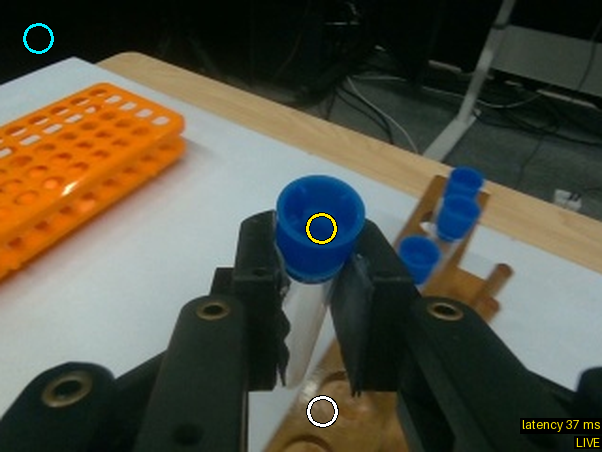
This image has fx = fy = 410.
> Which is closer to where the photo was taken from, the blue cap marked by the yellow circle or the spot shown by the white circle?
The blue cap marked by the yellow circle
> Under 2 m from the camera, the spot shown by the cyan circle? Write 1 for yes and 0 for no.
1
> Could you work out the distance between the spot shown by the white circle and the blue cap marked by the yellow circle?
About 0.110 m
